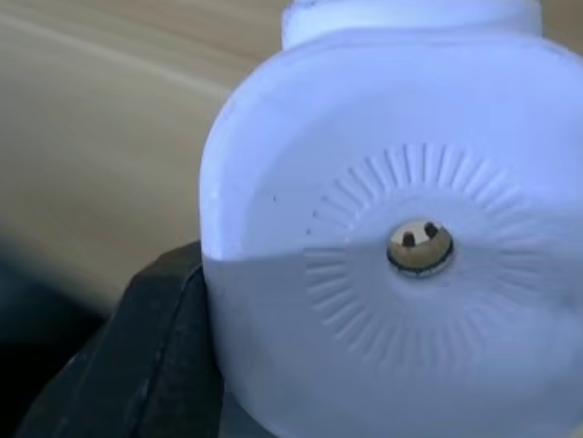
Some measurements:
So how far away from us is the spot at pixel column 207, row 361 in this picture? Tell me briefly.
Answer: It's 0.085 m away.
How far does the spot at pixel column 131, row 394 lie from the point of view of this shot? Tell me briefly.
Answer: That's 0.064 m.
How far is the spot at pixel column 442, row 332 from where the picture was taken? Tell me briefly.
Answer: 0.082 m from the camera.
